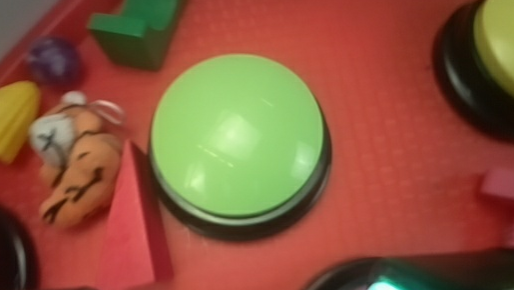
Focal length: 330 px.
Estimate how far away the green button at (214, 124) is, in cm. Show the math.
Real span ≈ 6.9 cm
Edges: (162, 98), (312, 173)
Span in pixels = √((312 - 162)² + (173 - 98)²) = 168 px
Distance = focal length · real span / span in pixels = 330 · 6.9 / 168 = 13.6 cm
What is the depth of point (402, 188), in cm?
16.1
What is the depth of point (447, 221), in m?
0.157
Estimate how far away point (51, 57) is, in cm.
15.9
